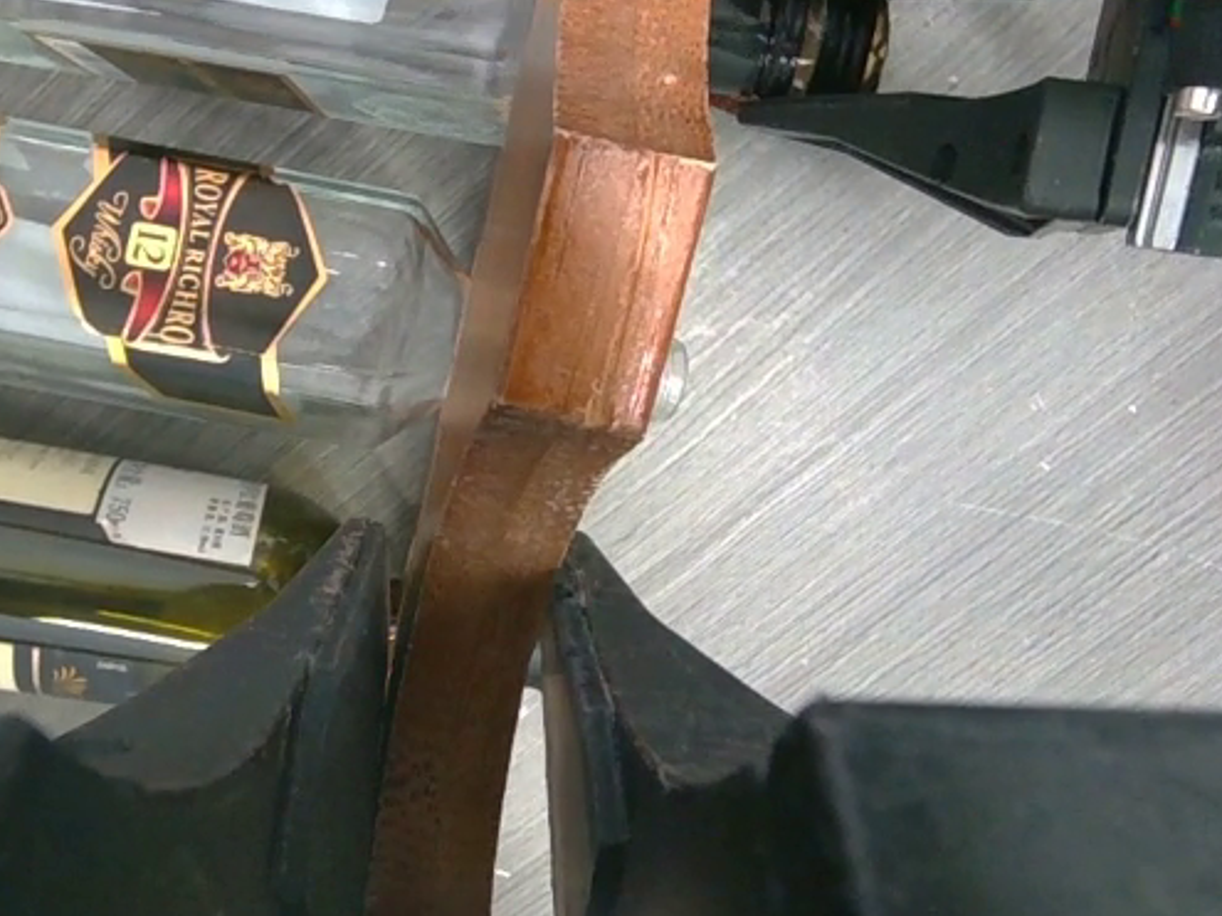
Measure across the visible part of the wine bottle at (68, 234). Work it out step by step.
Actual size ~ 6.9 cm
Edges: (41, 385), (87, 135)
Size in the image = sqrt((87 - 41)**2 + (385 - 135)**2) = 254 px
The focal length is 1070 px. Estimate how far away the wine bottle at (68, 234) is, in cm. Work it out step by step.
Depth = focal length * actual size / size in the image = 1070 * 6.9 / 254 = 29.1 cm
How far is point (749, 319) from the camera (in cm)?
35.9
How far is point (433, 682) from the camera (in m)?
0.123
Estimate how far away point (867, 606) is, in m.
0.384
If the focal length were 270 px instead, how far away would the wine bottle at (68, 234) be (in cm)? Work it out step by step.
Depth = focal length * actual size / size in the image = 270 * 6.9 / 254 = 7.3 cm
